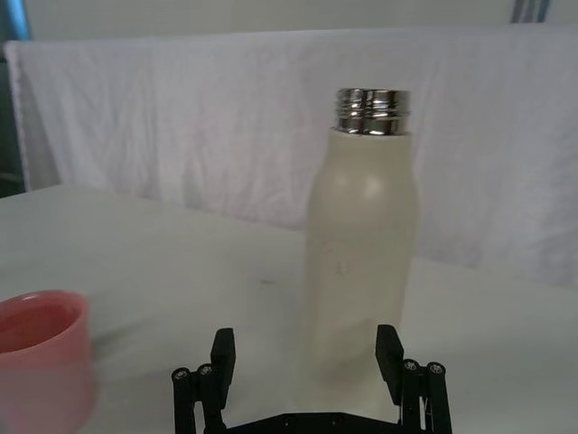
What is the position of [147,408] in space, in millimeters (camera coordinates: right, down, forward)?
(-110, 142, 269)

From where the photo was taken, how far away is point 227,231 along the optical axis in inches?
24.02

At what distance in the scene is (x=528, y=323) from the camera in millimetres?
379

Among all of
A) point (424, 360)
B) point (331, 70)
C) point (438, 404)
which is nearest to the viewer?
point (438, 404)

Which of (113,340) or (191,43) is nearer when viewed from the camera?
(113,340)

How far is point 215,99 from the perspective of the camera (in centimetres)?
64.6

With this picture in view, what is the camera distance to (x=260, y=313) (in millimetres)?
390

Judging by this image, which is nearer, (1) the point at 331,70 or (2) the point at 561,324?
(2) the point at 561,324

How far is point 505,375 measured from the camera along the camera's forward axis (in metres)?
0.307

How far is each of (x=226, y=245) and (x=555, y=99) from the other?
1.592 ft

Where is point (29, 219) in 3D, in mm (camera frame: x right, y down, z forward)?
(-480, -6, 645)

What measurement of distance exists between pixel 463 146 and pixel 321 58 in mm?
248

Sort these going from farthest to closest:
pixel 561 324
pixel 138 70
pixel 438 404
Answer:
1. pixel 138 70
2. pixel 561 324
3. pixel 438 404

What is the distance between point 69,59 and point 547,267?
3.239ft

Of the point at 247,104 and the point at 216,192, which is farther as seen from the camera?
the point at 216,192

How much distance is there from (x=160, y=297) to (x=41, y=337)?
15.4cm

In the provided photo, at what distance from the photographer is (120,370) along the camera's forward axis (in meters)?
0.305

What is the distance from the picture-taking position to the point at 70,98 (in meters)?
0.804

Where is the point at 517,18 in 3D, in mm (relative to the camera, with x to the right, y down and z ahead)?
(379, -343, 591)

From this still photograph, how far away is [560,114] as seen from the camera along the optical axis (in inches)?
17.43

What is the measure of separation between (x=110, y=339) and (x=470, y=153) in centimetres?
50.2

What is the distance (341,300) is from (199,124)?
1.850 feet

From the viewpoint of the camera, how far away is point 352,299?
0.208m
